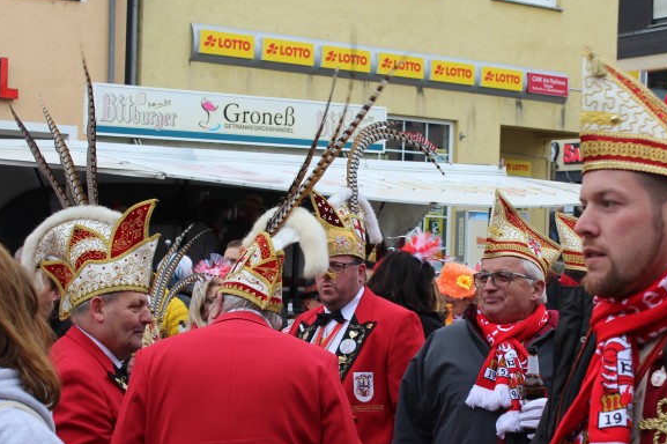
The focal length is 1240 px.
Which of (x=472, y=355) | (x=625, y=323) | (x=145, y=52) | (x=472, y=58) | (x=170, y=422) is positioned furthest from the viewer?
(x=472, y=58)

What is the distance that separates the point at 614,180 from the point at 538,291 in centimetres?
272

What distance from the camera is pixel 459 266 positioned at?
9.60 meters

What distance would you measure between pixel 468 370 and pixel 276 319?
89 centimetres

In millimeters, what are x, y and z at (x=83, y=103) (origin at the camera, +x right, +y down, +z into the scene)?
(-3206, -1521, 16087)

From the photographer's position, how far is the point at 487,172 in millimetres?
14899

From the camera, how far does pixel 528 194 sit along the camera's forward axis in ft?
45.8

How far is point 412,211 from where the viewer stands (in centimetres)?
1342

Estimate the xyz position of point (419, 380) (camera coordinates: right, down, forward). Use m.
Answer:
(0.37, 0.69, 5.39)

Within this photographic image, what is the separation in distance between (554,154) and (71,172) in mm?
16479

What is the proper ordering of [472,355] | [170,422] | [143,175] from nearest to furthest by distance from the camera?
[170,422] → [472,355] → [143,175]

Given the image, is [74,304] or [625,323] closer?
[625,323]

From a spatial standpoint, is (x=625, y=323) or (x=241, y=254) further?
(x=241, y=254)

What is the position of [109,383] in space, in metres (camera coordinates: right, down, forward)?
(-0.87, 0.63, 4.83)

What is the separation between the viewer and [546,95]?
20782 millimetres

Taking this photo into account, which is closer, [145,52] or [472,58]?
[145,52]

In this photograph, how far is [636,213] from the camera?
286 centimetres

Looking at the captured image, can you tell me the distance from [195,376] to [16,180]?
796 centimetres

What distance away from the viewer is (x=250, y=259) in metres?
4.83

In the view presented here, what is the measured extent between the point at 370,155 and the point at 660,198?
1144cm

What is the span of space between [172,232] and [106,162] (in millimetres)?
2010

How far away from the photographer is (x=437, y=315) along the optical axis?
7371 mm

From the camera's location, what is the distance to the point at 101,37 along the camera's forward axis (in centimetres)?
1634
